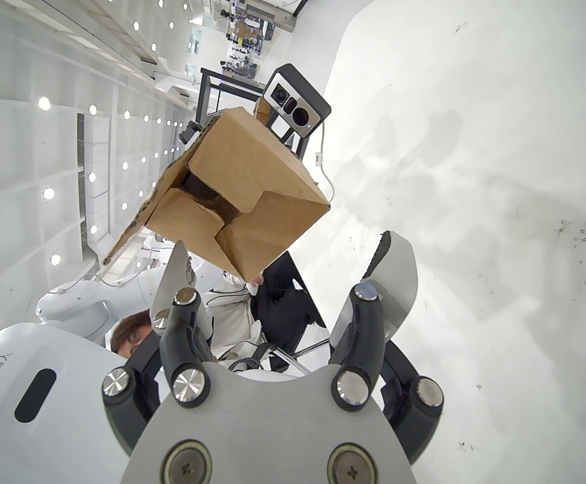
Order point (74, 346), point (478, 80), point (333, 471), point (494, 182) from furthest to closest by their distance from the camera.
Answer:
point (74, 346)
point (478, 80)
point (494, 182)
point (333, 471)

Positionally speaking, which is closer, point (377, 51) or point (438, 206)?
point (438, 206)

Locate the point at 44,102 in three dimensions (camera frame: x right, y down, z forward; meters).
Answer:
(-3.335, -1.959, 2.892)

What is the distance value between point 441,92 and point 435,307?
25.4cm

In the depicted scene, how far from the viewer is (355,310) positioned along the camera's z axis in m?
0.077

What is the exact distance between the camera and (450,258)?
0.212 m

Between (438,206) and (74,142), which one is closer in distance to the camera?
(438,206)

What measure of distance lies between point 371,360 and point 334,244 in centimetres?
37.9

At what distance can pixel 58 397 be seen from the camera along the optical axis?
10.19 inches

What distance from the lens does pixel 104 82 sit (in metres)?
3.804

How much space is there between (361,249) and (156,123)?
6.613 m

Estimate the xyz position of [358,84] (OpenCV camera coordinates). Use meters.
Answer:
(0.168, -0.317, 0.432)

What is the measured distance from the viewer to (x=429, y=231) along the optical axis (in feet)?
0.785

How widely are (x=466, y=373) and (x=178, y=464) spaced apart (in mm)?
244

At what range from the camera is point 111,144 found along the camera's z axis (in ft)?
13.946

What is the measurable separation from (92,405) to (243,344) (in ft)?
2.349

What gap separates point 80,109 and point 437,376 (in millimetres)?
5276

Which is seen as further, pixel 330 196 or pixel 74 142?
pixel 74 142

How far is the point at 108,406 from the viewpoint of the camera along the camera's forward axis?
0.064 metres

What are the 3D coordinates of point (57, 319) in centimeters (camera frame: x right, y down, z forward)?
(-41.6, 15.5, 40.2)

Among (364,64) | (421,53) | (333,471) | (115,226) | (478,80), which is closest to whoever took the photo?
(333,471)

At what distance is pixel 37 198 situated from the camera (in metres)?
3.097

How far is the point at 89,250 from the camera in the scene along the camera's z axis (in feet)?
13.976
